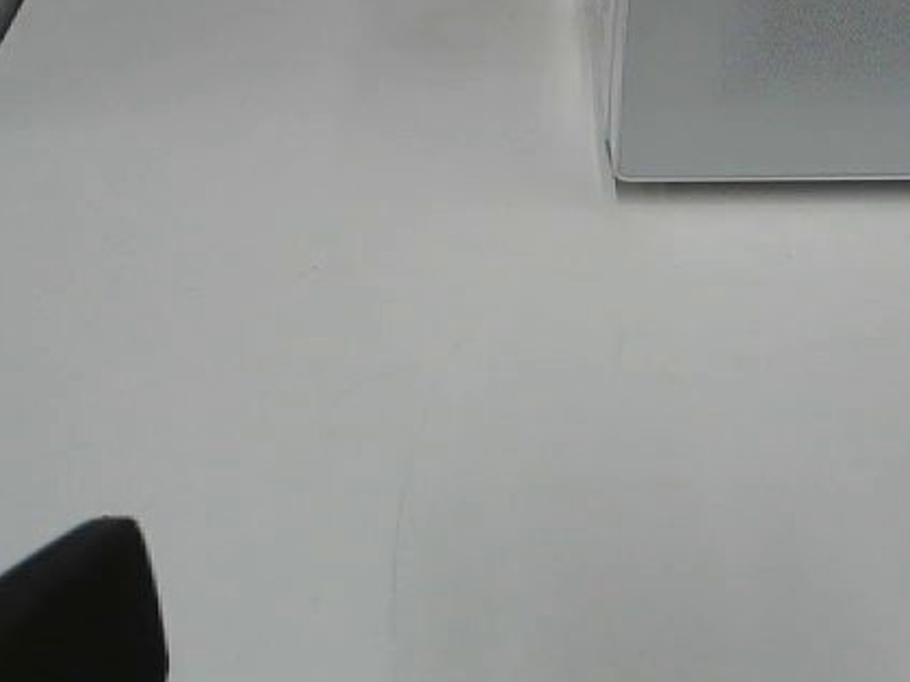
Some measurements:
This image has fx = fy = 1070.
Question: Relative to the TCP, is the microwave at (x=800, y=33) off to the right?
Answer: Yes.

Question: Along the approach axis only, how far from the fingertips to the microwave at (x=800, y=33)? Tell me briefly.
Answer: 37.6cm in the pointing direction.

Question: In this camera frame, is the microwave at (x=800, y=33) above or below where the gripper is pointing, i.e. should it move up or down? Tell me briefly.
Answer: Up in the wrist-cam view.

